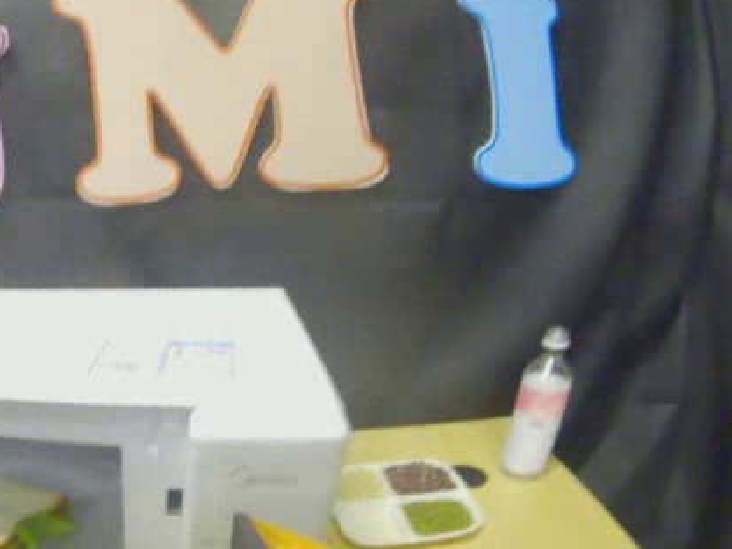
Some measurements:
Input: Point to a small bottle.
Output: (538, 402)
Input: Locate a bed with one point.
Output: This image doesn't seem to have a bed in it.
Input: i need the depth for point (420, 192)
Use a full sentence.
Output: Point (420, 192) is at a depth of 67.4 cm.
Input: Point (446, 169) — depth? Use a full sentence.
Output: Seen from the camera, point (446, 169) lies at a depth of 67.7 cm.
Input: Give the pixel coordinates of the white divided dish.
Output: (404, 499)
